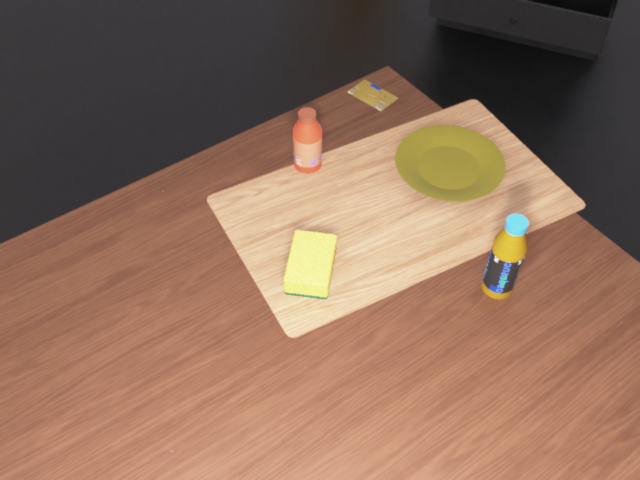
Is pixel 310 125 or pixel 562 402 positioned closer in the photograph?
pixel 562 402

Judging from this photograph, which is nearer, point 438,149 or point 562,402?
point 562,402

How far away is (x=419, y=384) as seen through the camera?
39.82 inches

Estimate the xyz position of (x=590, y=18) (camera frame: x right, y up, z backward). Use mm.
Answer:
(939, 769, -2530)

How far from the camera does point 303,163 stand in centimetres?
125.8

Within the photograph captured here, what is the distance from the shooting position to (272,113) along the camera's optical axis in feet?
8.680

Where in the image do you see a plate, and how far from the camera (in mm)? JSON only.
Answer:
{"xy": [450, 163], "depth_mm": 1287}

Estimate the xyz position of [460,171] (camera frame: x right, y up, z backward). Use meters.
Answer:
(0.246, 0.120, -1.275)

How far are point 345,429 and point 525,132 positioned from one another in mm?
1869

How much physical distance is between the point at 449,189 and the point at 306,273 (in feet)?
1.048

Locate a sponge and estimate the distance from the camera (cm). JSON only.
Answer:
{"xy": [310, 265], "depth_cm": 109.8}

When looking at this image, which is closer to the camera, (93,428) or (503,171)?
(93,428)

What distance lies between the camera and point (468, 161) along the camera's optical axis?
1291mm

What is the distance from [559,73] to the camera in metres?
2.802

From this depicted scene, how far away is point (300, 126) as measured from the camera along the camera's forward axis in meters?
1.209

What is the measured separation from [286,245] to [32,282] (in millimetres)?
396

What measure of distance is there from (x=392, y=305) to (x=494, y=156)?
0.367m

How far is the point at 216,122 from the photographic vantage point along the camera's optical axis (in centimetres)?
261.3

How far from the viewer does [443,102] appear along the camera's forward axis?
2689 mm
